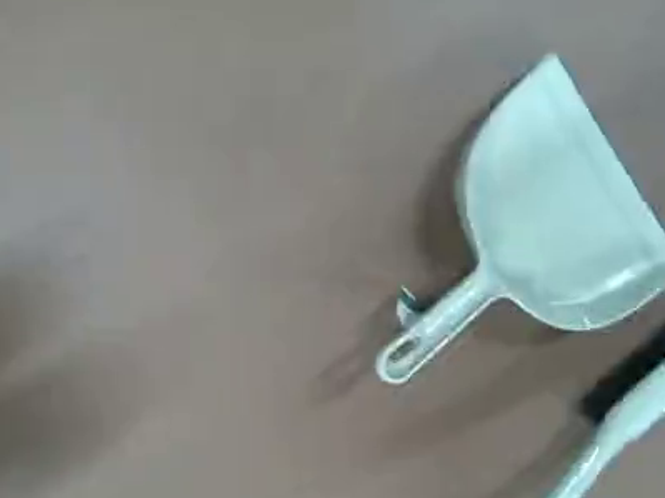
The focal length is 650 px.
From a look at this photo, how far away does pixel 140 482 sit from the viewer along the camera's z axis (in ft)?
1.945

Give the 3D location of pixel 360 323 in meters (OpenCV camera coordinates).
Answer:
(0.026, 0.070, 0.600)

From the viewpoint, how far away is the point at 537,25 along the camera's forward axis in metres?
0.589

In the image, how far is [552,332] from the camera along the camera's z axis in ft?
2.037

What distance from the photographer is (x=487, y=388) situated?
0.619 meters

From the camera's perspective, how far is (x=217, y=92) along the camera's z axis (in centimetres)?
56.6

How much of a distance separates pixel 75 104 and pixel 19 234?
124 millimetres

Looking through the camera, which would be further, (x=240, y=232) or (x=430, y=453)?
(x=430, y=453)

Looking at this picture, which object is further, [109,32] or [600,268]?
[600,268]

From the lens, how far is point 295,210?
1.914ft

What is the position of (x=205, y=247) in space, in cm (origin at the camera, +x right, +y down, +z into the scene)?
(-11.3, -0.1, 57.8)

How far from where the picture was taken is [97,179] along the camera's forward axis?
1.847ft

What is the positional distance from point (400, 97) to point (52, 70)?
29.7 cm

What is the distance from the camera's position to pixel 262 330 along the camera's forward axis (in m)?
0.591

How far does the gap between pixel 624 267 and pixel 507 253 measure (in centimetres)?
11.2

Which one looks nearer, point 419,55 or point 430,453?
point 419,55

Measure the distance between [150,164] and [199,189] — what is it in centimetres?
4.6

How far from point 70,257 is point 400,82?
0.328 m

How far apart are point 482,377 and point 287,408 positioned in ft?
0.621

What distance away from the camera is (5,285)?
56.3 cm

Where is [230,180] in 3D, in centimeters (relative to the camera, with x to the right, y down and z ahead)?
(-9.0, -5.9, 57.5)
